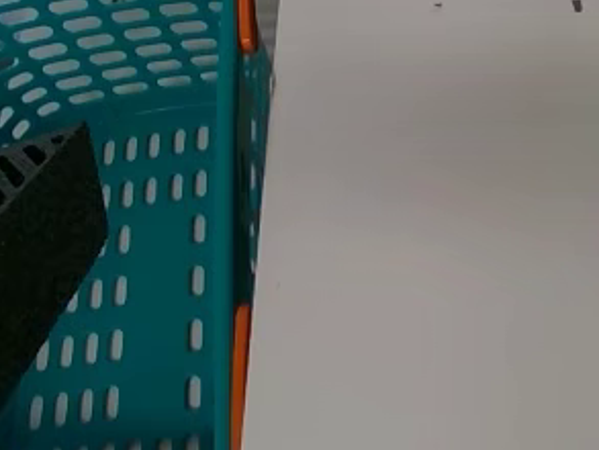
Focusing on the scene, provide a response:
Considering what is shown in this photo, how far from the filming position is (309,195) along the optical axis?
314mm

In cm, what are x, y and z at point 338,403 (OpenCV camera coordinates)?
(1.4, 6.1, 28.6)

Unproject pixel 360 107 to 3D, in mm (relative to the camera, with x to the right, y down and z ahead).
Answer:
(25, -48, 321)

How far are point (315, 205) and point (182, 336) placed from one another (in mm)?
270

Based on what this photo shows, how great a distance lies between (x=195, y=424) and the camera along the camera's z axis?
53.5cm

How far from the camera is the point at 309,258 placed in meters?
0.306

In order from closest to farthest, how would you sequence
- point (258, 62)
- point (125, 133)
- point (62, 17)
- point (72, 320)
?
point (258, 62) → point (62, 17) → point (72, 320) → point (125, 133)

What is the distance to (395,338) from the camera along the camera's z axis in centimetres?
28.7

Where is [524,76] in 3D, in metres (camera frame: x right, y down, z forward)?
(0.089, -0.059, 0.306)

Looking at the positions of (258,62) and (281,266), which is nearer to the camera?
(281,266)

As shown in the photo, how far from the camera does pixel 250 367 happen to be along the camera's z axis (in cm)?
29.9

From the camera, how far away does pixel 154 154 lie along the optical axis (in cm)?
61.5

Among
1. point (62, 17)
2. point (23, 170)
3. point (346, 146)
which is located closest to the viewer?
point (23, 170)

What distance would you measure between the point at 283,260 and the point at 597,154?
0.411 ft

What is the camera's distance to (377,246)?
0.300 metres

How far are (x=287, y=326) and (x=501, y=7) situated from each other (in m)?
0.155

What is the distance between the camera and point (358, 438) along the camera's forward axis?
0.280 m

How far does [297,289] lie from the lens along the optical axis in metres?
0.304

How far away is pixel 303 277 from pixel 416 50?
104 mm

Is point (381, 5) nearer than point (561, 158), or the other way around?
point (561, 158)

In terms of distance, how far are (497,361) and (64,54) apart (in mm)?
409

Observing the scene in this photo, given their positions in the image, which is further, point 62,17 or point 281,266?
point 62,17

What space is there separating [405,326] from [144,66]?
363mm
